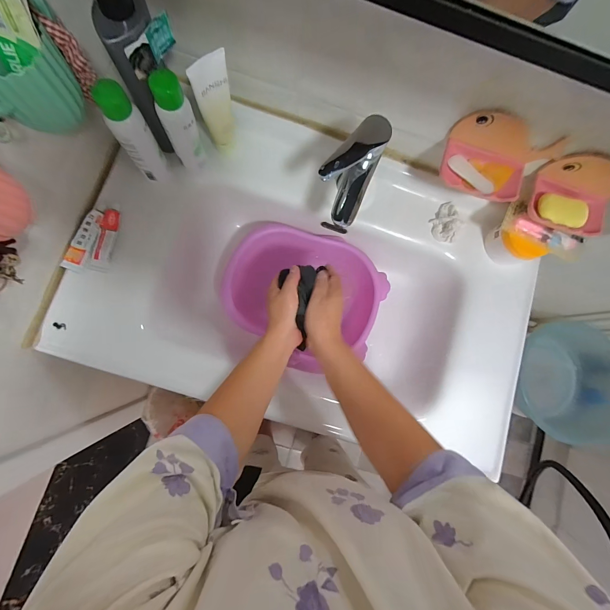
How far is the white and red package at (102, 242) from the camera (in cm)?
47.4
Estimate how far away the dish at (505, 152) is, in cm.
43.4
